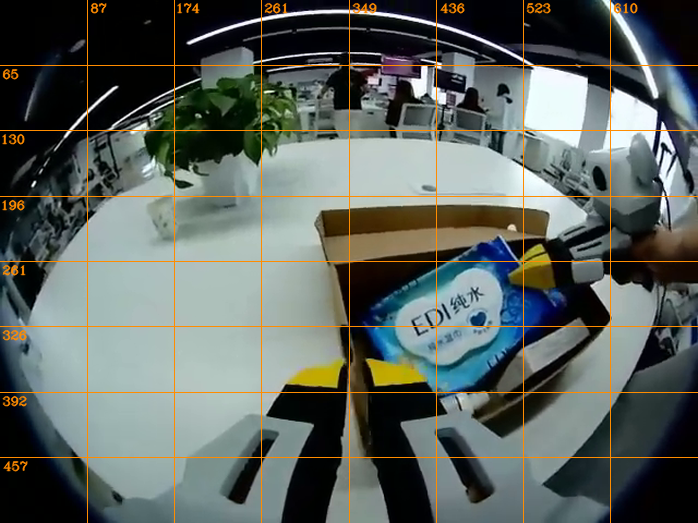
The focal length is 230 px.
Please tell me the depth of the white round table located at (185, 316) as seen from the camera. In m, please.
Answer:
0.251
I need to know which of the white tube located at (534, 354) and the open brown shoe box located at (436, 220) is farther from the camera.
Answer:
open brown shoe box
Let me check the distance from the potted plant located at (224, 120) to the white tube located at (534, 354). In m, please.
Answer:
0.553
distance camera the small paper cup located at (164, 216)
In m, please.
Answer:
0.360
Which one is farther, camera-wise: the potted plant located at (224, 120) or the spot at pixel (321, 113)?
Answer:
spot at pixel (321, 113)
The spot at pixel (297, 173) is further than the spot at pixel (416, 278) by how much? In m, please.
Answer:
0.387
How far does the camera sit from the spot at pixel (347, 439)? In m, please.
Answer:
0.160
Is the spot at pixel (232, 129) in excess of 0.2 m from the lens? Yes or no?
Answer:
yes
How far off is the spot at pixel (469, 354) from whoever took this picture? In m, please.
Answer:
0.166
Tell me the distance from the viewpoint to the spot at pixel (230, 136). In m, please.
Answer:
0.344
